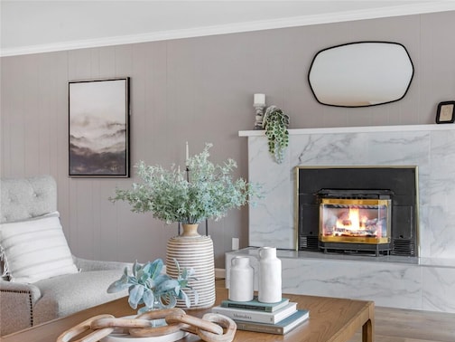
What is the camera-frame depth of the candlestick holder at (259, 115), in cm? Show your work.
Opposite edges: (259, 105), (259, 129)
True size across the line of sight: about 22.9 cm
Size in the image = 129 - 105 = 24 px
Focal length: about 560 px
Distance from the camera = focal length * true size / size in the image = 560 * 22.9 / 24 = 534.3 cm
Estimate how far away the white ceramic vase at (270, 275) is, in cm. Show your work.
Opposite edges: (270, 246), (270, 303)
True size across the line of sight: about 20.7 cm
Size in the image = 303 - 246 = 57 px
Distance from the camera = focal length * true size / size in the image = 560 * 20.7 / 57 = 203.4 cm
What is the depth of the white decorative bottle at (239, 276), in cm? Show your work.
Opposite edges: (241, 255), (241, 302)
True size across the line of sight: about 17.0 cm
Size in the image = 302 - 255 = 47 px
Distance from the camera = focal length * true size / size in the image = 560 * 17.0 / 47 = 202.6 cm
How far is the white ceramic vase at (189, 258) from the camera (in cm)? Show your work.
Opposite edges: (190, 223), (192, 309)
True size across the line of sight: about 34.5 cm
Size in the image = sqrt((192 - 190)^2 + (309 - 223)^2) = 86 px
Distance from the camera = focal length * true size / size in the image = 560 * 34.5 / 86 = 224.7 cm
